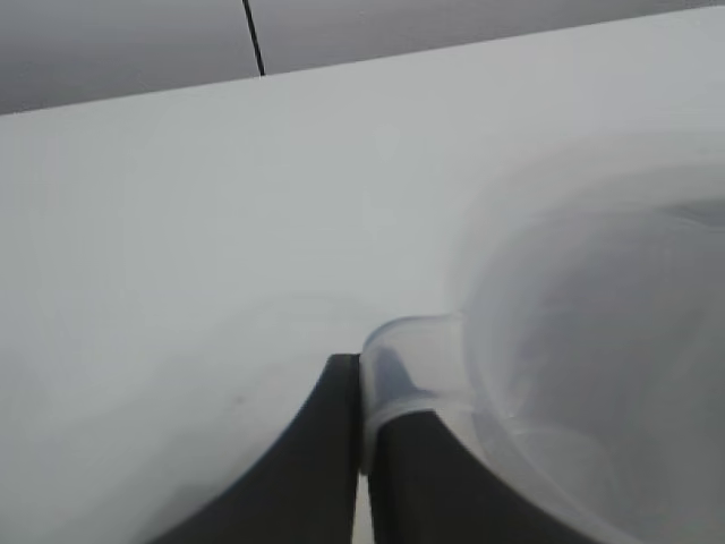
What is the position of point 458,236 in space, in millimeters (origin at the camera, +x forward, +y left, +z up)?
(259, -39, 9)

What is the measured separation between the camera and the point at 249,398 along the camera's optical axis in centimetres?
20.9

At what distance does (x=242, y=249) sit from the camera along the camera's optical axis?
265mm

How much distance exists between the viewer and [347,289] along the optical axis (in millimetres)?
242

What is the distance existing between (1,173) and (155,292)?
15.1 centimetres

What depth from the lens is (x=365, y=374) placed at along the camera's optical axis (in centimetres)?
10.8

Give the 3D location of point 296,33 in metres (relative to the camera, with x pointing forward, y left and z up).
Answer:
(0.442, 0.055, 0.168)

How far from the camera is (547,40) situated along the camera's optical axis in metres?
0.38

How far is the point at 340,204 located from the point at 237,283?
0.07m

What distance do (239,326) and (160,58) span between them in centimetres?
28.9

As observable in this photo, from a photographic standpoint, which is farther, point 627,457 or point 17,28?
point 17,28

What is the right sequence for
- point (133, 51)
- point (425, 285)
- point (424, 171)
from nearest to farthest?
point (425, 285), point (424, 171), point (133, 51)

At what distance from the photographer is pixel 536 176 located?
283mm

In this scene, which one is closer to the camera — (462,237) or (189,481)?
(189,481)

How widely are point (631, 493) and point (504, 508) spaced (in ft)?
0.46

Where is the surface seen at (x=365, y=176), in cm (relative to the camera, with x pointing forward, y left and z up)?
(29.6, 0.2, 4.1)

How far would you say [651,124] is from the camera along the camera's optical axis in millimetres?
305

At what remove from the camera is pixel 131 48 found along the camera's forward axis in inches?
16.94

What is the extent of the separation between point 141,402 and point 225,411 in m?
0.03

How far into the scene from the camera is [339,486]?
7.3 cm

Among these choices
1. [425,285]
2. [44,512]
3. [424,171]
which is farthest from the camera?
[424,171]

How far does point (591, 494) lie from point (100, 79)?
428mm

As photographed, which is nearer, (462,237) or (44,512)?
(44,512)
